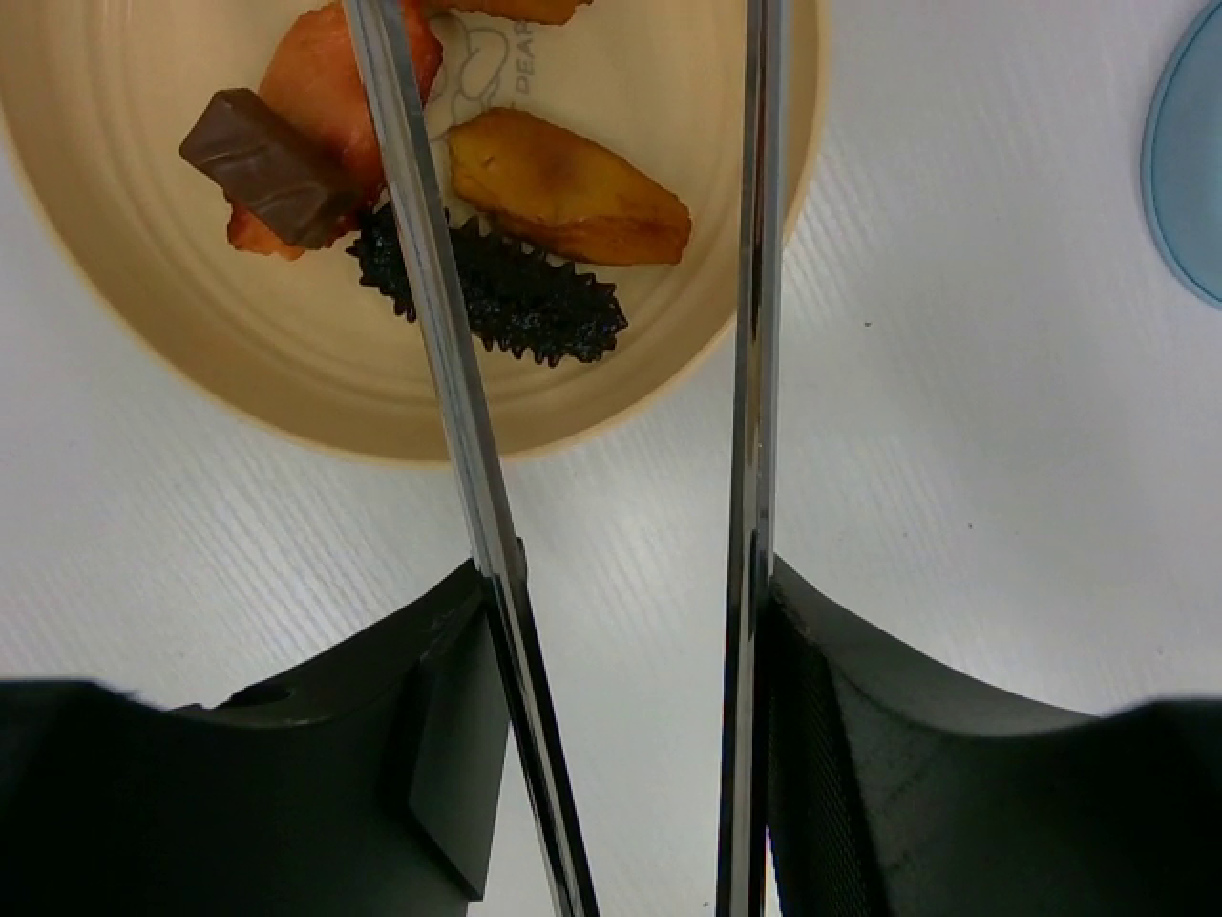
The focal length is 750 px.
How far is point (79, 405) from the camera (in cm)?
21.3
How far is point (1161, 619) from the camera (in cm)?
26.6
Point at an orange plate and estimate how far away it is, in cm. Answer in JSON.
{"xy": [191, 363], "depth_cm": 19.2}
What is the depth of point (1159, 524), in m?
0.257
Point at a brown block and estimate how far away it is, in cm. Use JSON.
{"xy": [258, 153], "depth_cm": 16.9}
